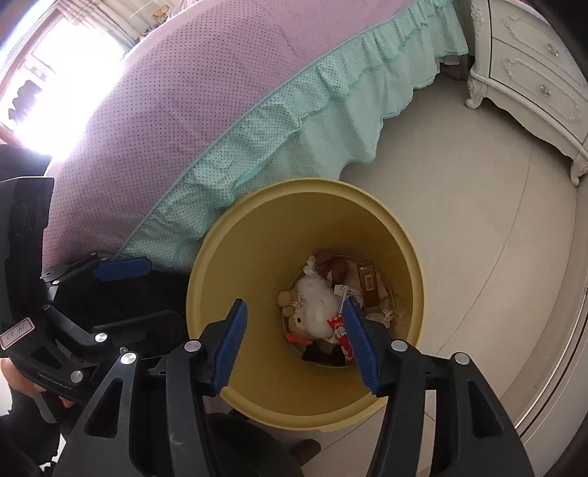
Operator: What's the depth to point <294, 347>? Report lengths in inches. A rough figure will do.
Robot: Point <294, 347> sits about 18 inches away.
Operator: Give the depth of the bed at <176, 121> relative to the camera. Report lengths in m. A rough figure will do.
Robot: The depth is 0.19 meters.
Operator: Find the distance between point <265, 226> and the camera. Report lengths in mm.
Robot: Maybe 338 millimeters.
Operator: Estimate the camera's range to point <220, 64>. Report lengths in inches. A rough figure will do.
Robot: I'd estimate 7 inches.
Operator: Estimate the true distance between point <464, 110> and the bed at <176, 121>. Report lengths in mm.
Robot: ~777 millimeters
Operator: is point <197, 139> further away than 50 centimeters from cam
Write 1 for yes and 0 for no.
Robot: 0
